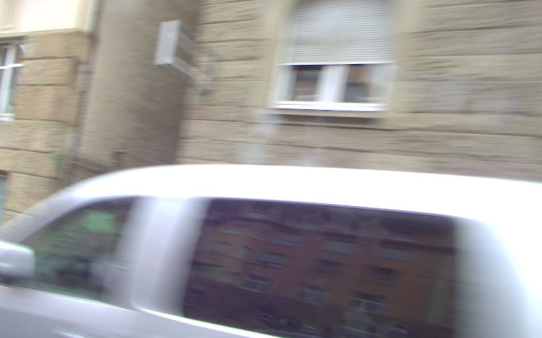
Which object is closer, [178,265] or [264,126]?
[178,265]

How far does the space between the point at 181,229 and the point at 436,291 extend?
3.62ft

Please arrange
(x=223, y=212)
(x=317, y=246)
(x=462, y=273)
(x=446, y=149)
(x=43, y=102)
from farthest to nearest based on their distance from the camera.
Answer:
(x=43, y=102) > (x=446, y=149) > (x=223, y=212) > (x=317, y=246) > (x=462, y=273)

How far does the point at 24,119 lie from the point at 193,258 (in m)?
8.80

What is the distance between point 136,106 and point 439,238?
1000 centimetres

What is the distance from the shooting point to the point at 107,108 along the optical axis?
10.1 metres

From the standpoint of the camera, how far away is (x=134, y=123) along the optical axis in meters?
10.9

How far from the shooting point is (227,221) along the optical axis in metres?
2.04

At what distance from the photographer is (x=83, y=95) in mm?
9512

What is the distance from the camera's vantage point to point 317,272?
1.86 metres

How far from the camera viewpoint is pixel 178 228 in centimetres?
218

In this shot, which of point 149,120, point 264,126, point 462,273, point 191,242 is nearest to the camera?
point 462,273

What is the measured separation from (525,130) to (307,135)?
2.57 meters

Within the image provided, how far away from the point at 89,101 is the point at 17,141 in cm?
168

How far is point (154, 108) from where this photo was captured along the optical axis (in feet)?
37.9

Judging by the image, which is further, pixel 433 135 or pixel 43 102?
pixel 43 102

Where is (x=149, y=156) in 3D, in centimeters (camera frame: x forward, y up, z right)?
(1142, 31, -297)

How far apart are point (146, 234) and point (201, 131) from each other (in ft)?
18.1

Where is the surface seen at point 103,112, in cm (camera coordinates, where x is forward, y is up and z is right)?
(1004, 116, -357)

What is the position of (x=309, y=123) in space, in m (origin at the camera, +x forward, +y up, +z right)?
(6.92, 0.60, 0.51)

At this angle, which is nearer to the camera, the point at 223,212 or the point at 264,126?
the point at 223,212

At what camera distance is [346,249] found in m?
1.85

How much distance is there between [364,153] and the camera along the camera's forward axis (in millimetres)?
6564
